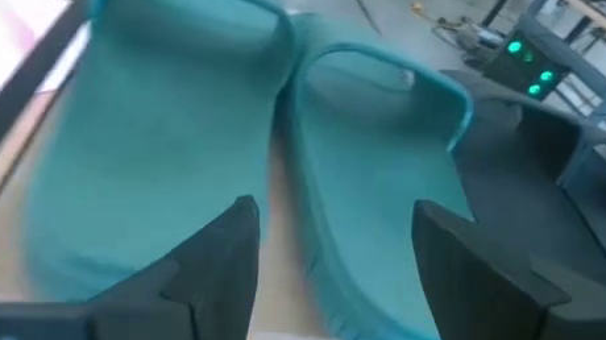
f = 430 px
At what distance from the camera does pixel (360, 157) appear? Answer in centimeters. Number only. 21.8
Can you tell how far pixel (235, 88) is from the camera? Answer in centimeters. Number only. 22.0
Please report the distance between the lens and pixel (515, 189). Answer in centimeters. Number only. 25.1
Say which is nearer to the lens: pixel (229, 185) or pixel (202, 15). pixel (229, 185)
Camera-to-pixel (237, 330) range? Answer in centimeters. Number only. 9.1
Distance, pixel (237, 330) to pixel (229, 185)? Answer in centimeters. Number only. 9.2
what depth is pixel (110, 57) at
Answer in centimeters. Number only. 19.8
